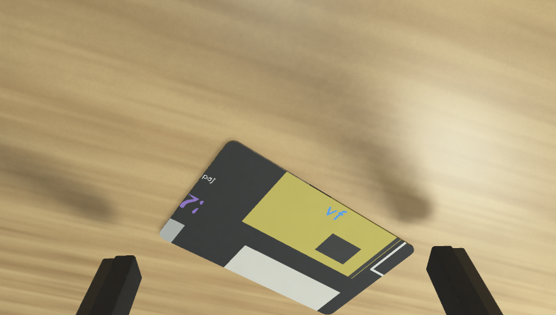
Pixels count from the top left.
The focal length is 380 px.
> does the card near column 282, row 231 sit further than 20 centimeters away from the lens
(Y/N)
N.
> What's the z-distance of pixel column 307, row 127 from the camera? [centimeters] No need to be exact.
About 12 centimeters.
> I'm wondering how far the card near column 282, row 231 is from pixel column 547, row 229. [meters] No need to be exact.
About 0.10 meters.
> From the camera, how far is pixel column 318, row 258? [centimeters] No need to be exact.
About 15 centimeters.
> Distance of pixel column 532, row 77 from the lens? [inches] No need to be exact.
About 4 inches.
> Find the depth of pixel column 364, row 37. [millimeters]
About 104 millimeters.
